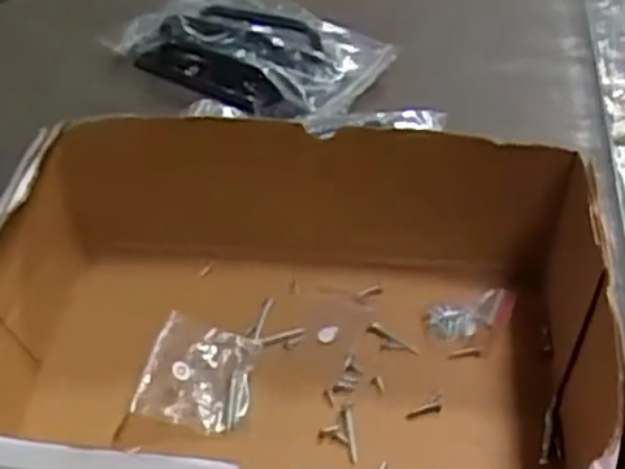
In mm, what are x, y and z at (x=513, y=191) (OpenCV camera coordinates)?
(115, -25, 490)

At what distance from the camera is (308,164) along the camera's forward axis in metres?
0.489

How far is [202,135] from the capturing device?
48.2 centimetres

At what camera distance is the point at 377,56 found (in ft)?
2.221

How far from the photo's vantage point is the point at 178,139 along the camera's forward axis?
0.483m

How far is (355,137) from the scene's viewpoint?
47.5cm

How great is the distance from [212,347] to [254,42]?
0.971 ft

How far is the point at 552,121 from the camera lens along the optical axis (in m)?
0.655

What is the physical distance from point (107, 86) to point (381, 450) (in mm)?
362

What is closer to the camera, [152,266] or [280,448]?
[280,448]

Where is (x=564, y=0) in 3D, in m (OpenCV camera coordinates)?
(0.231, -0.216, 0.784)

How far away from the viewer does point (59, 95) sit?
2.142 ft

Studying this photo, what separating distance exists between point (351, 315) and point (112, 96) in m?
0.272

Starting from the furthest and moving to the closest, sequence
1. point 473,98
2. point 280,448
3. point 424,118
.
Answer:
point 473,98, point 424,118, point 280,448

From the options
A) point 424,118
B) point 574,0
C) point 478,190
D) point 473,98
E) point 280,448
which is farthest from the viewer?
point 574,0

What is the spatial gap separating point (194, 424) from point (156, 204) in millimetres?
133

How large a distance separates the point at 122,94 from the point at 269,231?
20.4cm

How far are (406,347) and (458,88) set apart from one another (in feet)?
0.863

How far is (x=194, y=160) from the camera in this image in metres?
0.490

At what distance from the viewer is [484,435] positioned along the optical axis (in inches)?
17.56

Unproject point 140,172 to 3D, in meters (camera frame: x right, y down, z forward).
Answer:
(-0.093, -0.034, 0.496)

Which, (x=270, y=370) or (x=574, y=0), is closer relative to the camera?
(x=270, y=370)

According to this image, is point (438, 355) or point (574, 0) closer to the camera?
point (438, 355)
